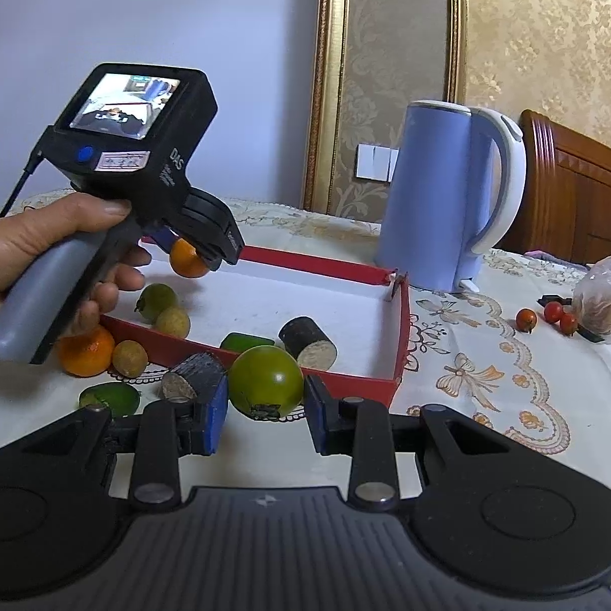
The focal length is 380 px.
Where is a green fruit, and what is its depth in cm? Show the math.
Pixel: (264, 380)
Endpoints: (265, 346), (265, 418)
Apparent size = 418 − 346 = 72 px
Physical size ≈ 2.8 cm
Distance = focal length × physical size / apparent size = 380 × 2.8 / 72 = 14.8 cm
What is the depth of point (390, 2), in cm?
72.5
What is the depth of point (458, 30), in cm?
72.0
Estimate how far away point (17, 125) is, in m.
1.003
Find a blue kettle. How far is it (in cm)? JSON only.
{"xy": [438, 228], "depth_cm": 40.6}
